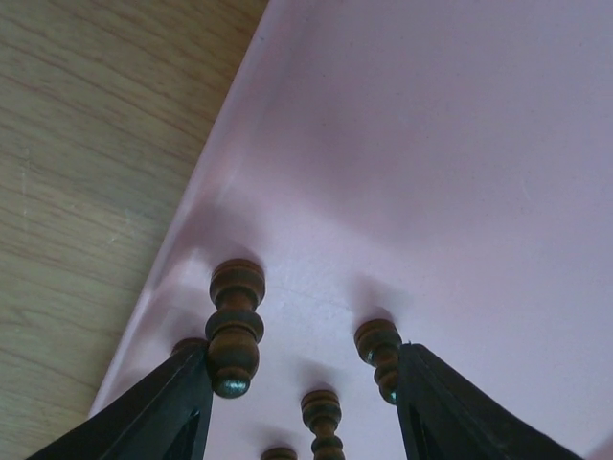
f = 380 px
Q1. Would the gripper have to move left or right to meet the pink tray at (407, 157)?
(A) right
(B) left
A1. A

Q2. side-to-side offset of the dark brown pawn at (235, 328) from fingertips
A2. Left: 1.7 cm.

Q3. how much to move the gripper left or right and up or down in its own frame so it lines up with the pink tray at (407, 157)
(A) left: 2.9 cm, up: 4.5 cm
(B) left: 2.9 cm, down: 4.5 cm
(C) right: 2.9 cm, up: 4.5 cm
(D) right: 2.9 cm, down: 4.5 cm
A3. C

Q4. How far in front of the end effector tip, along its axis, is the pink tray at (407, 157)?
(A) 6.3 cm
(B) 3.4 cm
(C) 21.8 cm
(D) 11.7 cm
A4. B

